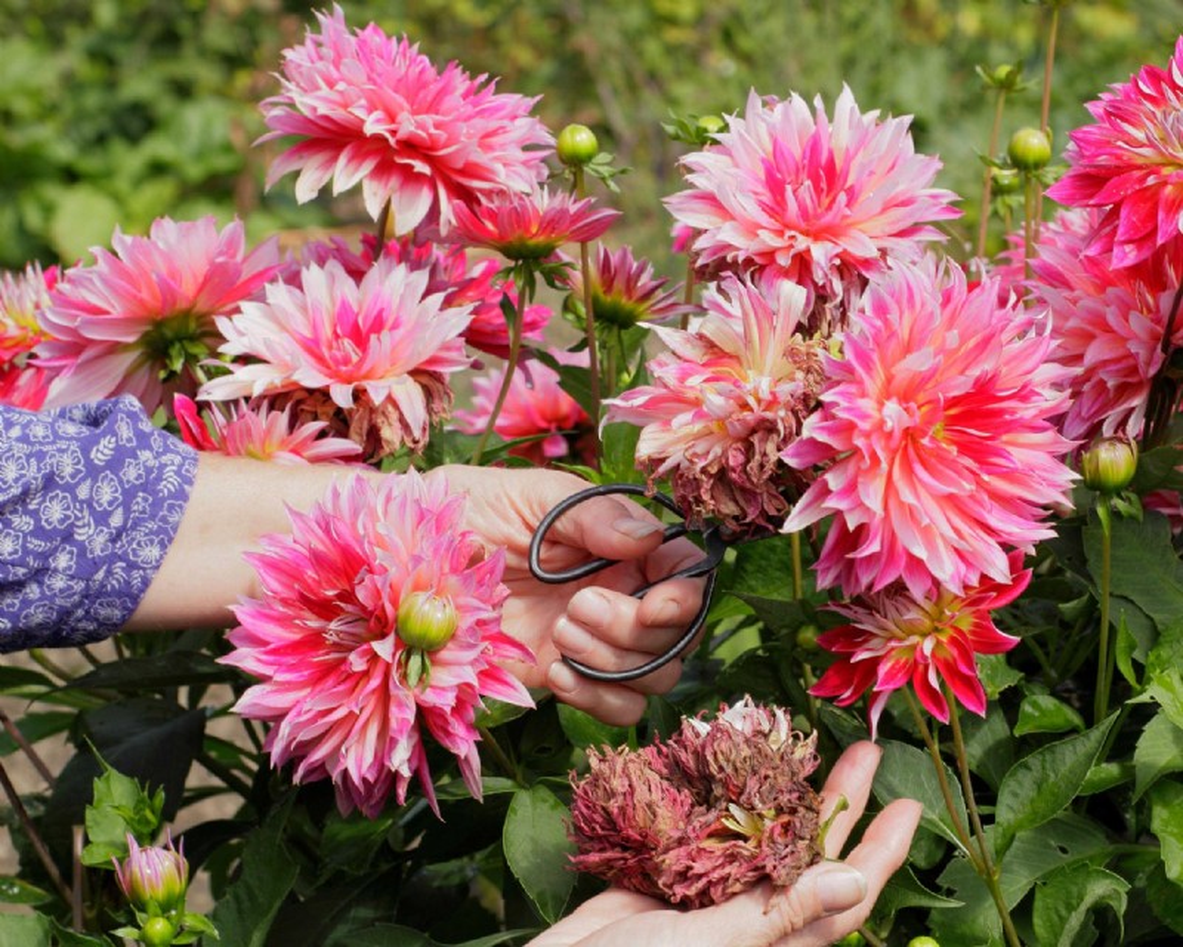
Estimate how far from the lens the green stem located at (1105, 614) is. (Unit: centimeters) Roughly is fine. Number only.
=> 102
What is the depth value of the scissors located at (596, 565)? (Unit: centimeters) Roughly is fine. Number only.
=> 107
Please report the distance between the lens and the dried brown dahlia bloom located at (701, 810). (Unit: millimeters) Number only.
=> 929
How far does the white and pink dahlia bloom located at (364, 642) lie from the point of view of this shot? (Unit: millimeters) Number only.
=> 981
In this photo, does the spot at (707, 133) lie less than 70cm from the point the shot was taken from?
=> No
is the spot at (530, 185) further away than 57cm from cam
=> Yes
